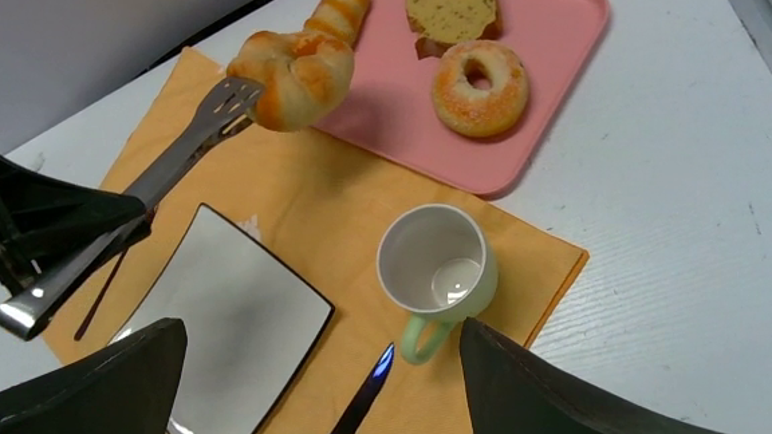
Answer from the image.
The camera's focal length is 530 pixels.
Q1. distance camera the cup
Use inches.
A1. 18.2

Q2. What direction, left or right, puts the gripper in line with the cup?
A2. right

